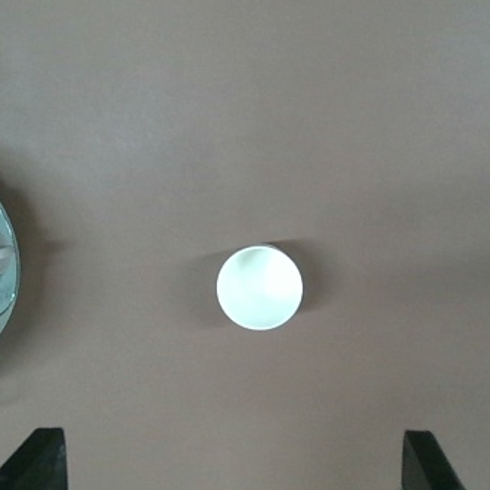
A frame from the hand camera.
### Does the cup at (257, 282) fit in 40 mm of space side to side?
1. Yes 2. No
2. No

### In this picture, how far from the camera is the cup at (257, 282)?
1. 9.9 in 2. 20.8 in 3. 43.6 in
2. 20.8 in

